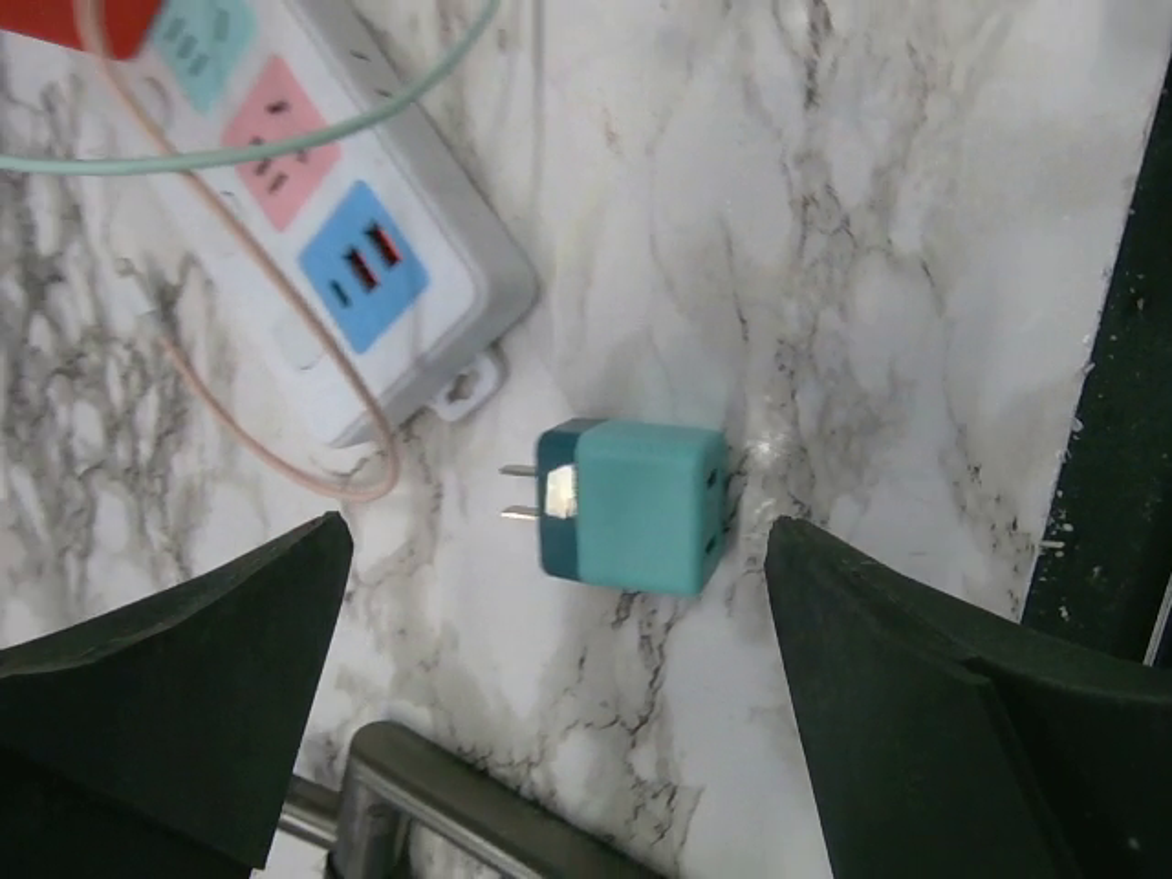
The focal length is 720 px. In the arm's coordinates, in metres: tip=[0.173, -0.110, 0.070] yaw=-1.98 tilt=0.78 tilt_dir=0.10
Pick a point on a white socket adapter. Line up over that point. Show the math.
White socket adapter: pixel (372, 218)
Spot straight below the gripper: (623, 497)
Offset right in the image ≈ -0.068 m
Offset up in the image ≈ 0.069 m
Image right, in the arm's axes = (cos(yaw), sin(yaw)) = (cos(-1.98), sin(-1.98)) = (-0.398, -0.917)
Image up, in the arm's axes = (-sin(yaw), cos(yaw)) = (0.917, -0.398)
Move = offset right × image right + offset up × image up = -0.068 × (-0.398, -0.917) + 0.069 × (0.917, -0.398) = (0.090, 0.035) m
Target = tip + move = (0.173, -0.110) + (0.090, 0.035) = (0.263, -0.075) m
Length of the move = √(0.090² + 0.035²) = 0.097 m
Lined up before moving (within 0.02 m)? 0.097 ≥ 0.02, so no
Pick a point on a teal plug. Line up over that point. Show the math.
Teal plug: pixel (629, 513)
Spot straight below the gripper: (623, 497)
Offset right in the image ≈ 0.002 m
Offset up in the image ≈ -0.004 m
Image right, in the arm's axes = (cos(yaw), sin(yaw)) = (cos(-1.98), sin(-1.98)) = (-0.398, -0.917)
Image up, in the arm's axes = (-sin(yaw), cos(yaw)) = (0.917, -0.398)
Move = offset right × image right + offset up × image up = 0.002 × (-0.398, -0.917) + (-0.004) × (0.917, -0.398) = (-0.004, 0.000) m
Target = tip + move = (0.173, -0.110) + (-0.004, 0.000) = (0.169, -0.110) m
Length of the move = √((-0.004)² + 0.000²) = 0.004 m
Lined up before moving (within 0.02 m)? 0.004 < 0.02, so yes
